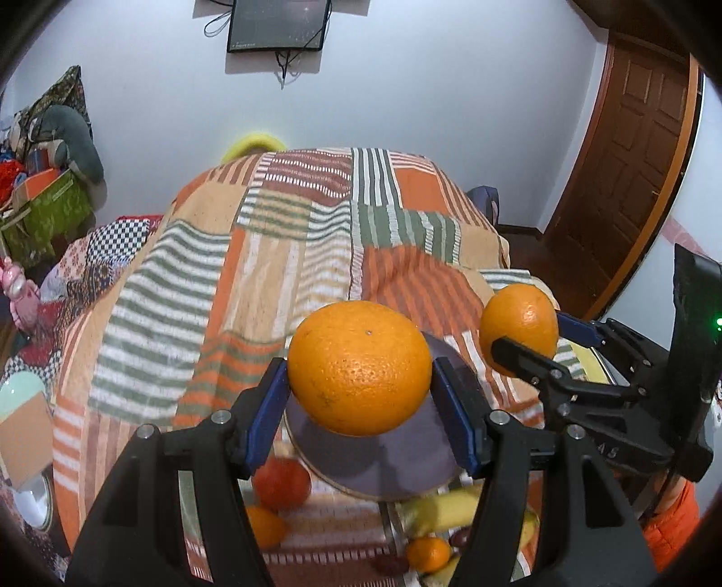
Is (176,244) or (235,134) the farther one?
(235,134)

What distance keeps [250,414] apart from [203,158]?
4.455 ft

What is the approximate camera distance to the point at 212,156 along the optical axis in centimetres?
104.5

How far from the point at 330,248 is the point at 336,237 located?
1.13 inches

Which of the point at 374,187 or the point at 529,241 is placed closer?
the point at 374,187

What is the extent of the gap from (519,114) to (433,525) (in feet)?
6.117

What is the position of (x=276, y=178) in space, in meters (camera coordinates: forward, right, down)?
(0.468, -0.158, -0.210)

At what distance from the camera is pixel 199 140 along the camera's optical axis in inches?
37.97

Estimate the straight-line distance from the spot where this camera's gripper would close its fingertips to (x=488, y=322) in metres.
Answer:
0.091

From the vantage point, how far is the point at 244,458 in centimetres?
6.2

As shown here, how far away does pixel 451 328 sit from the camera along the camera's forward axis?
12.90 inches

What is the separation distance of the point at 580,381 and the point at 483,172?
5.604ft

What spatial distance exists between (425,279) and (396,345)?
12.29 inches

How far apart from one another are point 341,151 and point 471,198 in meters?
1.055

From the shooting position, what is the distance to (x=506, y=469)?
52 mm

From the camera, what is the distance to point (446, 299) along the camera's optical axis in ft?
1.205

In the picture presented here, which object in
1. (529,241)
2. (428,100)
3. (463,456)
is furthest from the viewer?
(529,241)

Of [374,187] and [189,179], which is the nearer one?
[374,187]

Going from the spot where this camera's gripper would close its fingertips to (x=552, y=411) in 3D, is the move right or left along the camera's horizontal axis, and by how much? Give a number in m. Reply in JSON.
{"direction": "right", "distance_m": 0.086}

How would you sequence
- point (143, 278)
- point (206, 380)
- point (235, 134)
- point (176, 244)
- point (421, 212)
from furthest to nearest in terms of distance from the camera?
point (235, 134) > point (421, 212) > point (176, 244) > point (143, 278) > point (206, 380)

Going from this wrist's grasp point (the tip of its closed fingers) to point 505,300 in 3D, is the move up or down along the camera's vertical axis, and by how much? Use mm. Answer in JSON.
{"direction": "up", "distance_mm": 29}

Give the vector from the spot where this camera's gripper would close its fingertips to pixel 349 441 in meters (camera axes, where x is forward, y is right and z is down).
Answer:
(0.082, -0.011, 0.093)

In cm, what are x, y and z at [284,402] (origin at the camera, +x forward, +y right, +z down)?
(10.2, -3.1, 4.5)

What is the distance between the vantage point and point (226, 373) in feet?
0.788

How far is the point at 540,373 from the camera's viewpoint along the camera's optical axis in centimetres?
12.2

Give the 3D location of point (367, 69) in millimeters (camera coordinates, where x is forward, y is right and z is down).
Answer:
(946, 26, -992)

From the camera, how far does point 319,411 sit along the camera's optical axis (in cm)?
9.8
